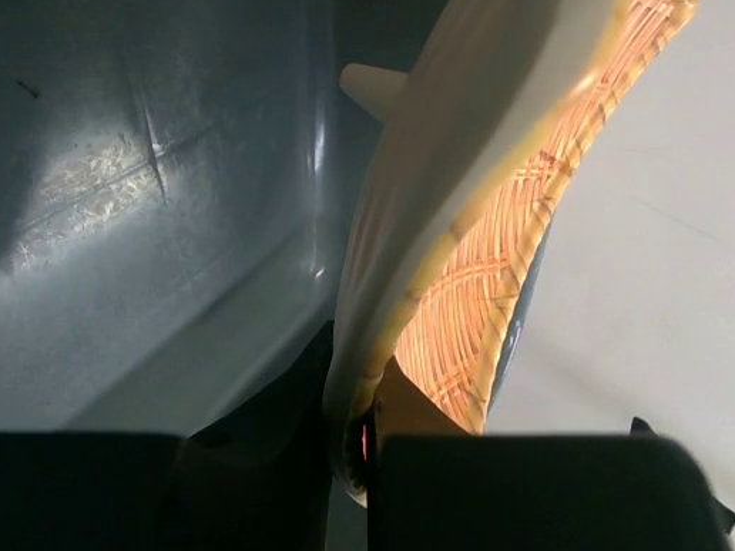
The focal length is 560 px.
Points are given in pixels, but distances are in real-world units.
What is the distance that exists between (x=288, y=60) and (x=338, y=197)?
0.310ft

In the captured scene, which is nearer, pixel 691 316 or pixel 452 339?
pixel 452 339

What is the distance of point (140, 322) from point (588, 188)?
0.550 metres

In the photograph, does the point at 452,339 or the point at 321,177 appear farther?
the point at 321,177

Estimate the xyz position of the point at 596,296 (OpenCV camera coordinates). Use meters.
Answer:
(0.298, 0.028, 0.724)

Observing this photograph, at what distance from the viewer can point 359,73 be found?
16.0 centimetres

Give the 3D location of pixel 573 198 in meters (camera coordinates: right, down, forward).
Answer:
(0.247, -0.093, 0.665)

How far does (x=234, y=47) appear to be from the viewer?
0.255 meters

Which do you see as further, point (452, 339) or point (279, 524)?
point (452, 339)

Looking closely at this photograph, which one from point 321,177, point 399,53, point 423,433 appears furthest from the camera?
point 321,177

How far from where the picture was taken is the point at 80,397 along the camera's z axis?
0.239 meters

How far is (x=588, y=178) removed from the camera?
0.643 metres

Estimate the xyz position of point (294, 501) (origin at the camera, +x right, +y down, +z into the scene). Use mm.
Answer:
(-7, 23, 58)

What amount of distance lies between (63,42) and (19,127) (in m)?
0.032

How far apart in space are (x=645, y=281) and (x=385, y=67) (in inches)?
20.61

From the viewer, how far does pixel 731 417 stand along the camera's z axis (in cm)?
71.9

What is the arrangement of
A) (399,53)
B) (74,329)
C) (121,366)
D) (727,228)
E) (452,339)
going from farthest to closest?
(727,228) → (399,53) → (121,366) → (74,329) → (452,339)

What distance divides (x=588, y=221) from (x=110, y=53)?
595 mm

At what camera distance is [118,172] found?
0.724 feet

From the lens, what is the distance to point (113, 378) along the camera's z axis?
0.254 m

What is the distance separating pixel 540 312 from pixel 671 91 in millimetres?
340

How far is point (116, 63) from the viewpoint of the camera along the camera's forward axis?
20.4cm

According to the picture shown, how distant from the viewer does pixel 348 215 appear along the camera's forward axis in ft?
1.201
